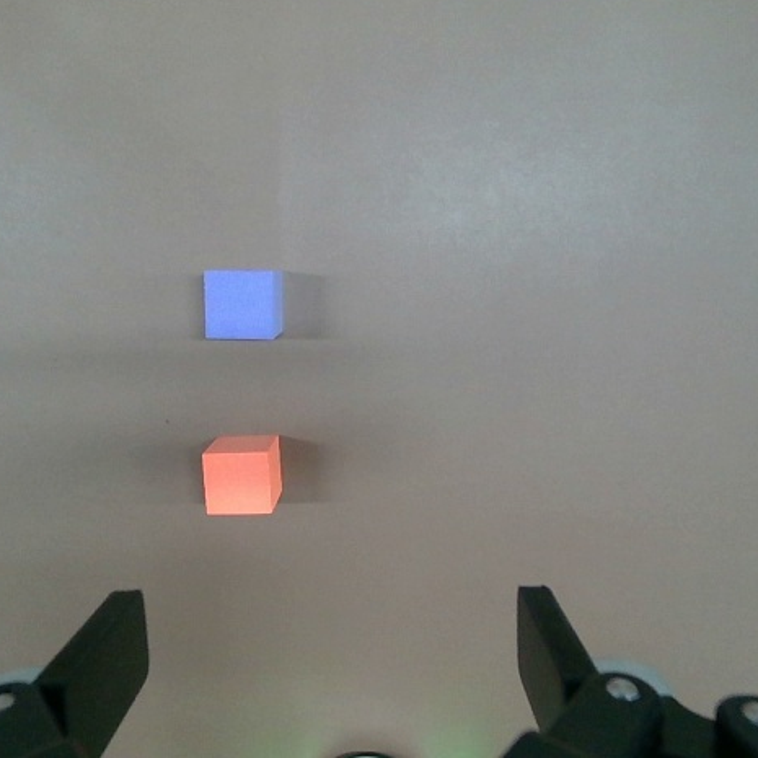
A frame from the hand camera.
Q1. From the camera's view, does the orange block at (242, 463) add to the count of things on the gripper's right side?
[1] no [2] yes
A1. 1

Q2. Could a small leftward step, from the camera's view, help line the gripper up with the blue block at (242, 297)?
[1] yes [2] no
A2. 1

